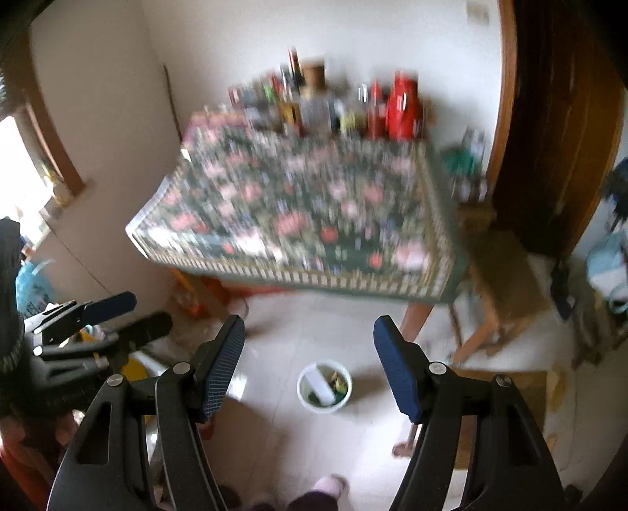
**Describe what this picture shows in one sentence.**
Black gripper jaws are held open in front of a table with a floral cloth and a cluster of bottles and jars along its back, in a room with white walls and a wooden door.

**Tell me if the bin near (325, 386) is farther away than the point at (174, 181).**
Yep

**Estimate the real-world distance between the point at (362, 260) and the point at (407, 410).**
~28.4 centimetres

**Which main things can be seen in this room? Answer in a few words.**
Table, bottles, bin, wooden stool, door, gripper jaws

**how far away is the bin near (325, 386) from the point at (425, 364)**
~77.2 centimetres

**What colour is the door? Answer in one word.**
Brown

